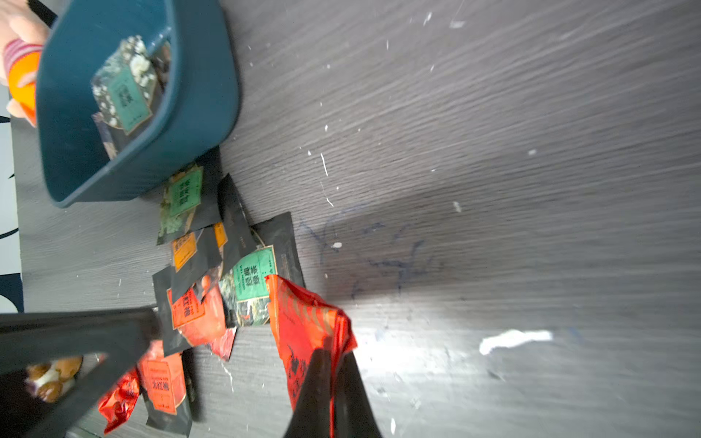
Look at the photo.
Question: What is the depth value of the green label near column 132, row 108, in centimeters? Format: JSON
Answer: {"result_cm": 22.7}

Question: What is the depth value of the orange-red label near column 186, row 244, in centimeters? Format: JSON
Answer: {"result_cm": 22.9}

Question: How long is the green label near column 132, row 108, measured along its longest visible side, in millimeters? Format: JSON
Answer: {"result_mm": 49}

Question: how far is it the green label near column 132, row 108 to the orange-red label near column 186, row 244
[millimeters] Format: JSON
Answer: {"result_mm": 127}

